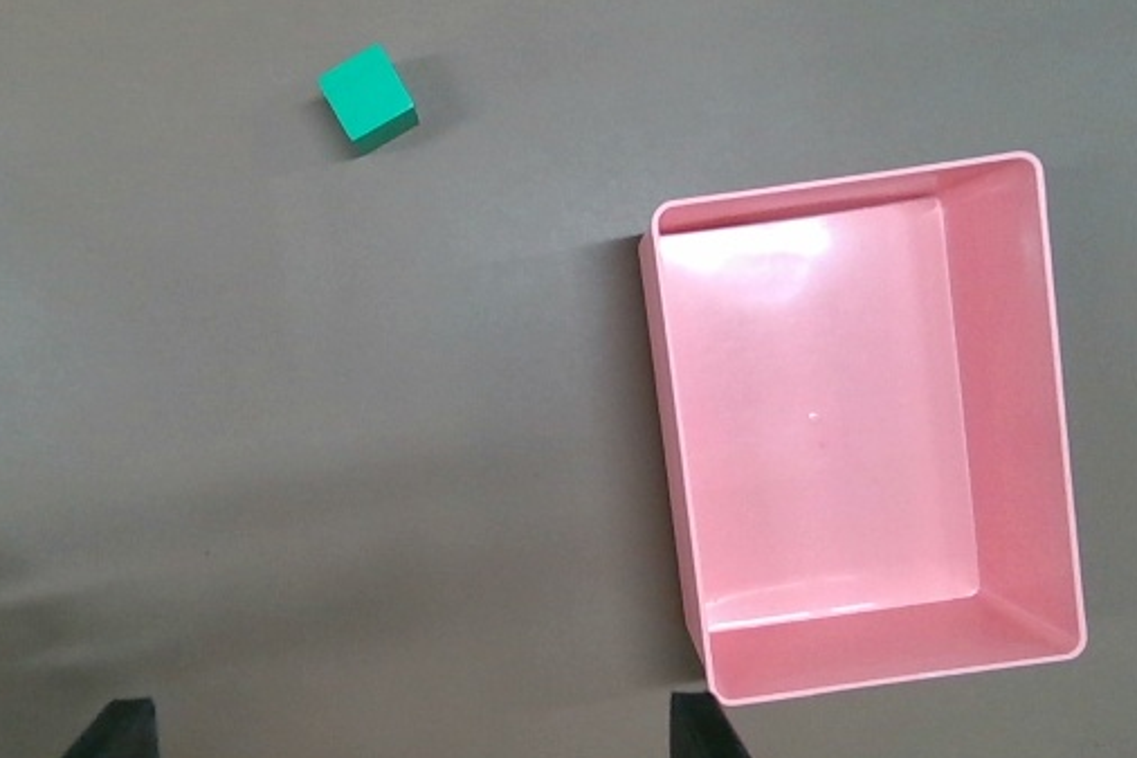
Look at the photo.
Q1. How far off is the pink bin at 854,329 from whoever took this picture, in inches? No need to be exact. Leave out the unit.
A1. 25

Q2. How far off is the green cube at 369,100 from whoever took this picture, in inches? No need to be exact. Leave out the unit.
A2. 23

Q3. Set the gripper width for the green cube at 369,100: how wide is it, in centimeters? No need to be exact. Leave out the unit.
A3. 5

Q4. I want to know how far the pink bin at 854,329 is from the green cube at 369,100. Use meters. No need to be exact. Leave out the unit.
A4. 0.38

